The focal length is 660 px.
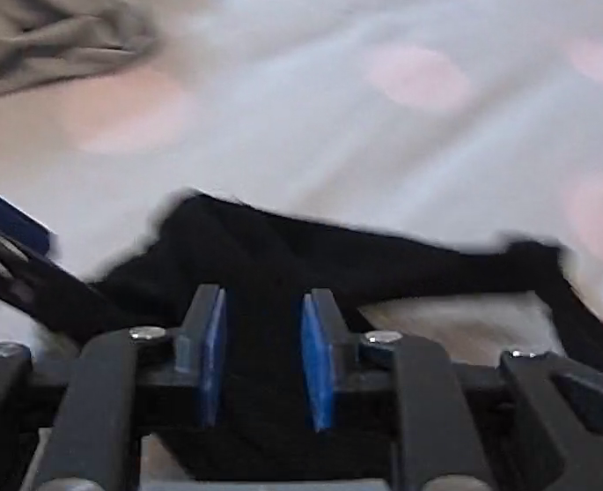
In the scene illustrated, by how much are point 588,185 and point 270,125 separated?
182mm

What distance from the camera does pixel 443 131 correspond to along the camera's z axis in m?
0.359

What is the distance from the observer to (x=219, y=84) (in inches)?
14.05

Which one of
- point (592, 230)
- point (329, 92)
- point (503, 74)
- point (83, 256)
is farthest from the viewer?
point (503, 74)

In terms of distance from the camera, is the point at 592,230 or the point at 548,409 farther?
the point at 592,230

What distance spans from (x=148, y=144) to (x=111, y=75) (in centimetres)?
6.2

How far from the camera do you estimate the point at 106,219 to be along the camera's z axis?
0.279m

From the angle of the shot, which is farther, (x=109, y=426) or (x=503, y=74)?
(x=503, y=74)

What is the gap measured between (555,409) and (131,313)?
0.591 feet

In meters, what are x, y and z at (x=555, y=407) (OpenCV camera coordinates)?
(0.032, 0.021, 0.078)

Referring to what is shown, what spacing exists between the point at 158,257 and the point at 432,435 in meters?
0.188

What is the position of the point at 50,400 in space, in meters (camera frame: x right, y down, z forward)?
(-0.034, 0.022, 0.085)

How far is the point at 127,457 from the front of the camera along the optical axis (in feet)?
0.222

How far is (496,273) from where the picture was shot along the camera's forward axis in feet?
0.892

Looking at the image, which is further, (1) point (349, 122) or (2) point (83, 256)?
(1) point (349, 122)

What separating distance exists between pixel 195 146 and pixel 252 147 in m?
0.028

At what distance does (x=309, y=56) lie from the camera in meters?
0.388

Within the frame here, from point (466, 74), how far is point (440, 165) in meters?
0.100

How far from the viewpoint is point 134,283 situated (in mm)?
240

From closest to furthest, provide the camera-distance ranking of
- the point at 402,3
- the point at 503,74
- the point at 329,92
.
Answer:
the point at 329,92 < the point at 503,74 < the point at 402,3

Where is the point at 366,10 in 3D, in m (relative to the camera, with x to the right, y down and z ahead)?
(0.047, -0.165, 0.445)

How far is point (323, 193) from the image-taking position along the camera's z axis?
31.1cm

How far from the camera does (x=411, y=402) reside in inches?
3.20
